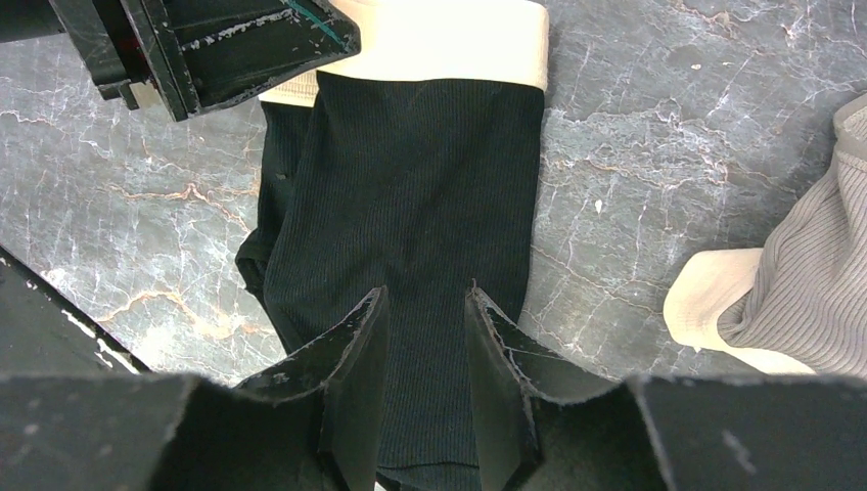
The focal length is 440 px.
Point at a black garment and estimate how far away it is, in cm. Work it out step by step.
Position in the image: (402, 164)
Edges: (239, 264), (525, 291)
Size in pixels = sqrt((525 - 239)**2 + (291 - 264)**2) = 287 px
True size ~ 14.8 cm
Distance = focal length * true size / size in pixels = 440 * 14.8 / 287 = 22.7 cm
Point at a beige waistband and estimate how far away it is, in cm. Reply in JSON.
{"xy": [476, 40], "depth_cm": 20.1}
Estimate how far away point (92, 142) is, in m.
0.274
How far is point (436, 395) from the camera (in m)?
0.215
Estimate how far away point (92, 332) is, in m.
0.281
